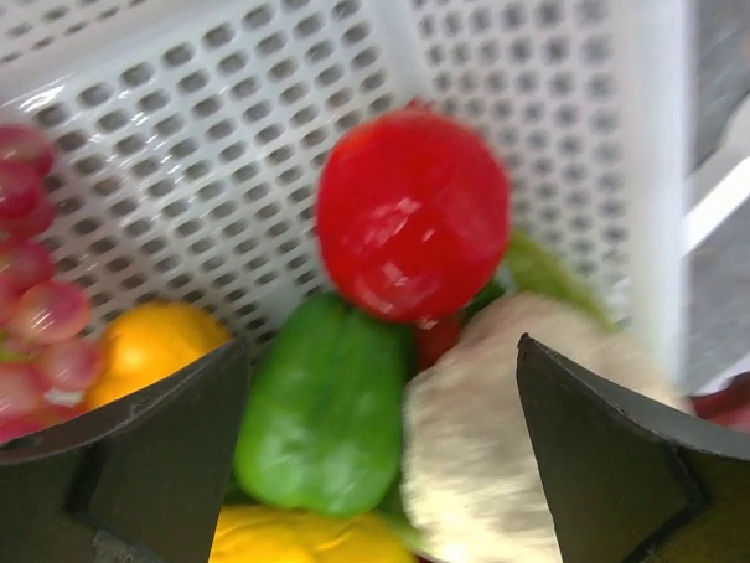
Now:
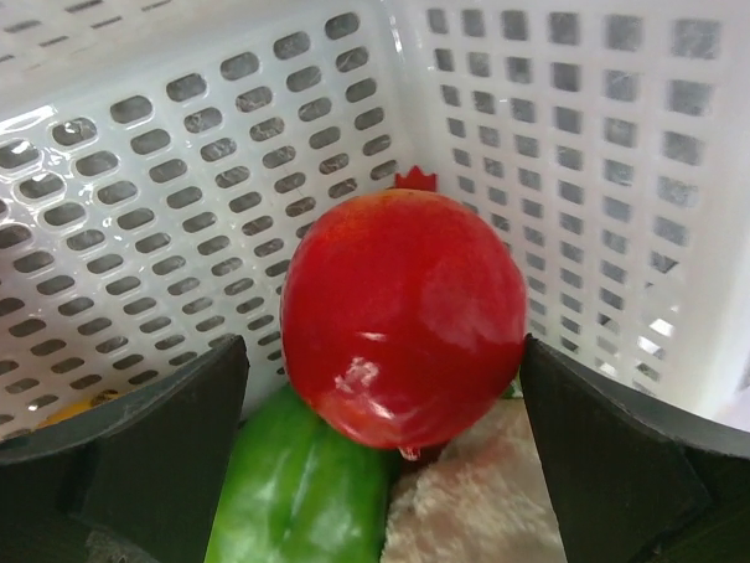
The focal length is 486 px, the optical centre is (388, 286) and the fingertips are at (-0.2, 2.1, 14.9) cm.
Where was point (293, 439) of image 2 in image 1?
[323, 330]
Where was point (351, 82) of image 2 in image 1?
[348, 26]
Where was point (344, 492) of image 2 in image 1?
[369, 369]
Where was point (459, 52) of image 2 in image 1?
out of view
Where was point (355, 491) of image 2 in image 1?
[379, 368]
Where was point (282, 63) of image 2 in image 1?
[288, 16]
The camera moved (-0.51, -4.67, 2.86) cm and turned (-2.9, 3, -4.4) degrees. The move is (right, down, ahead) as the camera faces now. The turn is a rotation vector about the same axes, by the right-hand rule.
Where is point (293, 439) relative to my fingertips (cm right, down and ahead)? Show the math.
Match in image 1: (323, 330)
Lens distortion: small
Corrected for the turn = (323, 330) rotated by (2.9, -3, 4.4) degrees = (295, 299)
Disparity in y = 299 - 439 = -140 px
Pixels from centre = 299 - 286 = 13 px
Depth = (focal length × move down - pixels from centre × move ahead) / disparity = (486 × (-4.67) - 13 × 2.86) / (-140) = (-2269.62 - 37.18) / (-140) = -2306.8 / (-140) = 16.5 cm
Right of the camera = (x - centre x) × depth / focal length = (293 - 388) × 16.5 / 486 = -3.2 cm
Down from the camera = (y - centre y) × depth / focal length = (439 - 286) × 16.5 / 486 = 5.2 cm
From the fingertips = (right, down, depth) - fingertips = (-3.2, 5.2, 16.5) - (-0.2, 2.1, 14.9) = (-3.0, 3.1, 1.6) cm
Between the fingers? no
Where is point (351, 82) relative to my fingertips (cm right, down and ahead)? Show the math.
Match in image 1: (348, 26)
Lens distortion: small
Corrected for the turn = (348, 26) rotated by (2.9, -3, 4.4) degrees = (342, -11)
Disparity in y = -11 - 82 = -93 px
Pixels from centre = -11 - 286 = -297 px
Depth = (focal length × move down - pixels from centre × move ahead) / disparity = (486 × (-4.67) - (-297) × 2.86) / (-93) = (-2269.62 - (-849.42)) / (-93) = -1420.2 / (-93) = 15.3 cm
Right of the camera = (x - centre x) × depth / focal length = (351 - 388) × 15.3 / 486 = -1.2 cm
Down from the camera = (y - centre y) × depth / focal length = (82 - 286) × 15.3 / 486 = -6.4 cm
From the fingertips = (right, down, depth) - fingertips = (-1.2, -6.4, 15.3) - (-0.2, 2.1, 14.9) = (-1.0, -8.5, 0.4) cm
Between the fingers? no
